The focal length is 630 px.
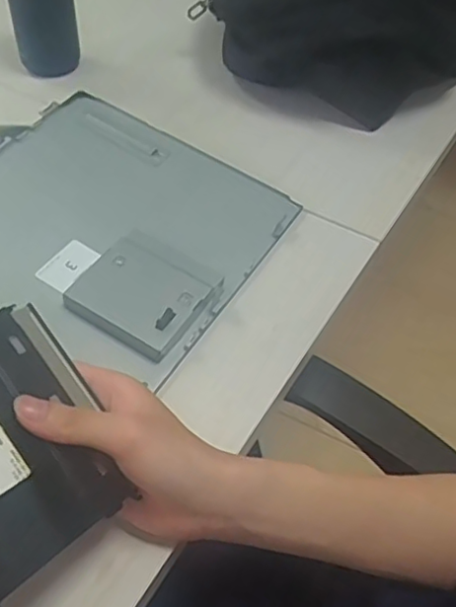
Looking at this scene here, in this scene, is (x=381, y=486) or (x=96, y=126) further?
(x=96, y=126)

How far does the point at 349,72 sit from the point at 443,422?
0.952m

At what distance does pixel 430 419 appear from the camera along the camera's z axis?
4.623 ft

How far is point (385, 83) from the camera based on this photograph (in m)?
0.708

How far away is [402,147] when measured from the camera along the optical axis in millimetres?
668

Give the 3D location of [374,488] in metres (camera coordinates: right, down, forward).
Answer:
(0.094, 0.119, 0.410)

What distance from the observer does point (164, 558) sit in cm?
38.2

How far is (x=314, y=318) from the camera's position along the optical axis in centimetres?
51.8

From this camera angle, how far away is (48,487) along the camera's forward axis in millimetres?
333

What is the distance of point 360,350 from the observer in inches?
56.74

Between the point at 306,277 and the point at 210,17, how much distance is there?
0.365 m

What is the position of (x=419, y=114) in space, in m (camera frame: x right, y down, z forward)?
(0.217, -0.214, 0.719)

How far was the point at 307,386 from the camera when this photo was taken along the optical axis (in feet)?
1.920

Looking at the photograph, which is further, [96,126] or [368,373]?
[368,373]

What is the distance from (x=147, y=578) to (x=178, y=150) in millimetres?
397

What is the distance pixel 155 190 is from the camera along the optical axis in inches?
22.39

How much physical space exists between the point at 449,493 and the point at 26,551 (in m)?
0.279

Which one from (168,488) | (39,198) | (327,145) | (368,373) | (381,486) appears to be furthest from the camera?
(368,373)

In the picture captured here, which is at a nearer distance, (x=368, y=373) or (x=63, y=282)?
(x=63, y=282)

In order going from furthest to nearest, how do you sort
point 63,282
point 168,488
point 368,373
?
1. point 368,373
2. point 63,282
3. point 168,488

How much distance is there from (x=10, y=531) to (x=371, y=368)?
120.5cm

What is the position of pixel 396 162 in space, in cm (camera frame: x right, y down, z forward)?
(17.5, -14.7, 65.9)

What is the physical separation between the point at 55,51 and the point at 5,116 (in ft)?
0.366
